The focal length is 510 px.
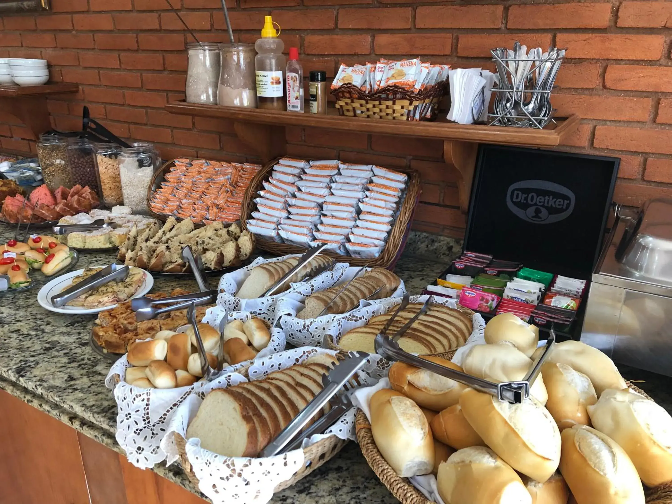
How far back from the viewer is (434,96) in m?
1.24

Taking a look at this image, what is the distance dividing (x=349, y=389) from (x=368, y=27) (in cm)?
110

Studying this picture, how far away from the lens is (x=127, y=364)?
3.04 ft

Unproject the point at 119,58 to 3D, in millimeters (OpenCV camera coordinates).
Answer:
(-899, -803, 2115)

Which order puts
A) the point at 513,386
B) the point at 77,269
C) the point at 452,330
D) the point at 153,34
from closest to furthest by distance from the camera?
the point at 513,386
the point at 452,330
the point at 77,269
the point at 153,34

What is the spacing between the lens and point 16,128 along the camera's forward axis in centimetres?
271

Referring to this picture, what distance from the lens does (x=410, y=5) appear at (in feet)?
4.62

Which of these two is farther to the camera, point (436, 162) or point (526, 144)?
point (436, 162)

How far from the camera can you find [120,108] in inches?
87.2

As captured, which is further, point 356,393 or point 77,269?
point 77,269

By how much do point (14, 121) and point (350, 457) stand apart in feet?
9.00

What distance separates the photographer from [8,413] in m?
1.20

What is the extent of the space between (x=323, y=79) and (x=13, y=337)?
38.5 inches

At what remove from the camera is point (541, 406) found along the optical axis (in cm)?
63

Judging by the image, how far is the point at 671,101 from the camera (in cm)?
116

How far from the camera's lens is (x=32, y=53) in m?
2.45

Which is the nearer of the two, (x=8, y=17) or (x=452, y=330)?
(x=452, y=330)

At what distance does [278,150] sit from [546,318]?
3.51ft

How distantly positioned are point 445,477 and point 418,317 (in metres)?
0.43

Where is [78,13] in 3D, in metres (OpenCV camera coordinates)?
(-1.11, -1.03, 2.19)

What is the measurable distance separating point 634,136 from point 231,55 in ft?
3.54

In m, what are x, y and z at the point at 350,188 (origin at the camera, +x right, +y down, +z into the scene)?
(0.04, -0.18, 1.49)

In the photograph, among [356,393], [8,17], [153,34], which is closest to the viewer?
[356,393]
